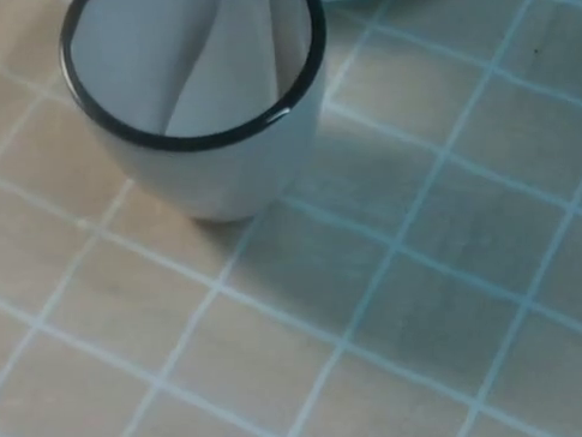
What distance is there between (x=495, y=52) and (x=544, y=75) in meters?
0.020

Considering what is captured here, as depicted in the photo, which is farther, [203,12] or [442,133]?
[442,133]

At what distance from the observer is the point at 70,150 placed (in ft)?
1.317

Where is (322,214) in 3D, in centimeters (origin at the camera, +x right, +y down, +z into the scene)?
(1.1, -0.1, 37.9)

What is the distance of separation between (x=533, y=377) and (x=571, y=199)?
0.218 ft

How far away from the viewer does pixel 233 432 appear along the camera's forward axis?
34.6cm

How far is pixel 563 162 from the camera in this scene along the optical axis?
379 mm

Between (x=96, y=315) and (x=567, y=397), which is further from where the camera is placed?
(x=96, y=315)

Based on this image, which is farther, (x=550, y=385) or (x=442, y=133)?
(x=442, y=133)

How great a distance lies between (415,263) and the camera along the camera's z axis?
36.7 centimetres

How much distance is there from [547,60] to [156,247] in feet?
0.514

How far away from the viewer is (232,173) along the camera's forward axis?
0.322 meters

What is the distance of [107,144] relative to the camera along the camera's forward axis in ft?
1.048

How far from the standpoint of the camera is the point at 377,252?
1.214 feet

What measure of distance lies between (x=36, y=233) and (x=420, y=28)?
0.521ft

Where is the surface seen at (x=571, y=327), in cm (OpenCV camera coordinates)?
(9.2, 3.5, 35.1)

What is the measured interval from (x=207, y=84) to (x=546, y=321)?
5.40 inches

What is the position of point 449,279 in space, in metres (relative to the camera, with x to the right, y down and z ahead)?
(0.053, 0.020, 0.364)

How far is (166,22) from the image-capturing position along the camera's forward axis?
1.163ft

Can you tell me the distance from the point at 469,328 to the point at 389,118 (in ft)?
0.279

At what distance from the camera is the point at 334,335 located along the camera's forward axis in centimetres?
35.8
